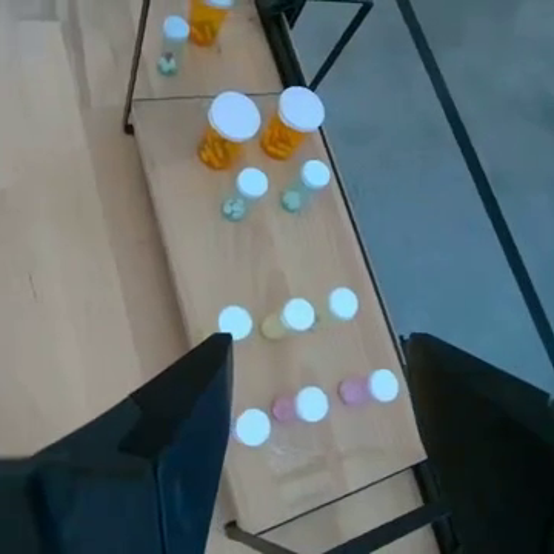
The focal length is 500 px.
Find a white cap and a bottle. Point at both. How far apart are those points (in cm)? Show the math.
White cap: pixel (234, 116), depth ≈ 43.1 cm
Bottle: pixel (314, 176), depth ≈ 44.9 cm
Offset in the image plane ≈ 8.6 cm
Depth offset = 44.9 - 43.1 = 1.8 cm
Total distance = sqrt(offset in the image plane^2 + depth offset^2) = sqrt(8.6^2 + 1.8^2) = 8.8 cm
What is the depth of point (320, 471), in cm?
43.2
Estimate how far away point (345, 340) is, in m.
0.481
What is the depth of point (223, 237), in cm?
46.7
